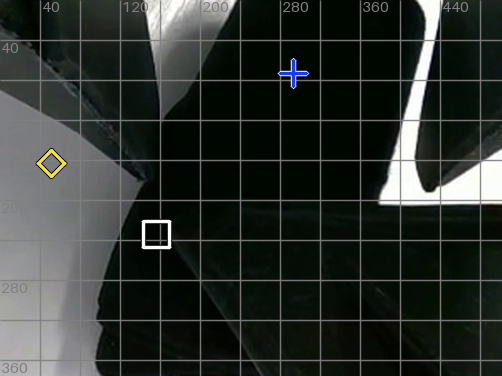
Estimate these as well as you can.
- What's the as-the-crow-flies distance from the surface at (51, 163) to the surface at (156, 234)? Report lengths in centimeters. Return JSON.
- {"estimate_cm": 3}
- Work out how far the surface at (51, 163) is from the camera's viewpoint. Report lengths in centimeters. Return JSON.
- {"estimate_cm": 16}
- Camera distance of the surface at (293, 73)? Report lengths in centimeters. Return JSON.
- {"estimate_cm": 14}
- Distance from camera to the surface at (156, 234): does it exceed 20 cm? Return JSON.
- {"estimate": false}
